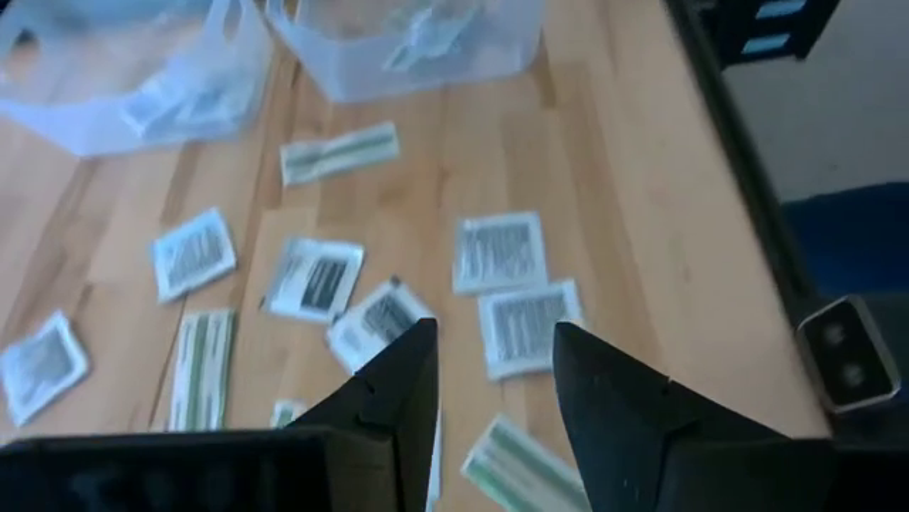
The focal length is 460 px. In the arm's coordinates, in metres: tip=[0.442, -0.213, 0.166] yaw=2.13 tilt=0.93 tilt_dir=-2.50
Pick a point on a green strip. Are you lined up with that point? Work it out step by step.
Green strip: pixel (500, 435)
Spot straight below the gripper: (509, 453)
Gap right in the image: about -0.004 m
Gap up in the image: about 0.009 m
Image right, in the arm's axes = (cos(yaw), sin(yaw)) = (cos(2.13), sin(2.13)) = (-0.531, 0.848)
Image up, in the arm's axes = (-sin(yaw), cos(yaw)) = (-0.848, -0.531)
Move = gap right * image right + gap up * image up = -0.004 * (-0.531, 0.848) + 0.009 * (-0.848, -0.531) = (-0.006, -0.008) m
Target = tip + move = (0.442, -0.213) + (-0.006, -0.008) = (0.436, -0.221) m
Distance to move = sqrt((-0.006)^2 + (-0.008)^2) = 0.010 m
Lined up (within 0.02 m)? 0.010 < 0.02, so yes
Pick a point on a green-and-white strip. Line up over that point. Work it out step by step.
Green-and-white strip: pixel (206, 327)
Spot straight below the gripper: (509, 453)
Gap right in the image: about -0.189 m
Gap up in the image: about 0.079 m
Image right, in the arm's axes = (cos(yaw), sin(yaw)) = (cos(2.13), sin(2.13)) = (-0.531, 0.848)
Image up, in the arm's axes = (-sin(yaw), cos(yaw)) = (-0.848, -0.531)
Move = gap right * image right + gap up * image up = -0.189 * (-0.531, 0.848) + 0.079 * (-0.848, -0.531) = (0.033, -0.202) m
Target = tip + move = (0.442, -0.213) + (0.033, -0.202) = (0.475, -0.415) m
Distance to move = sqrt(0.033^2 + (-0.202)^2) = 0.205 m
Lined up to begin with (within 0.02 m)? 0.205 >= 0.02, so no
